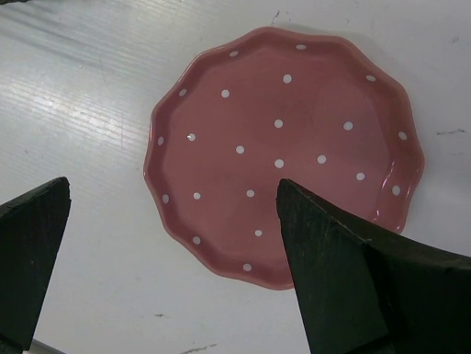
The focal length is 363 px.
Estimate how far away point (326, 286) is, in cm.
9.7
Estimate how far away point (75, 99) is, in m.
0.306
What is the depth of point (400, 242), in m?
0.082
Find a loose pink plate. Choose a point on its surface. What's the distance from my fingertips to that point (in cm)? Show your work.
Where the fingertips would meet: pixel (171, 186), depth ≈ 14.9 cm
Loose pink plate: pixel (283, 158), depth ≈ 27.6 cm
Ahead = object depth - fingertip depth = 27.6 - 14.9 = 12.7 cm
Right of the fingertips ≈ 8.1 cm
Down from the fingertips ≈ -0.6 cm
Total distance = √(ahead² + right² + down²) = √(12.7² + 8.1² + (-0.6)²) = 15.1 cm
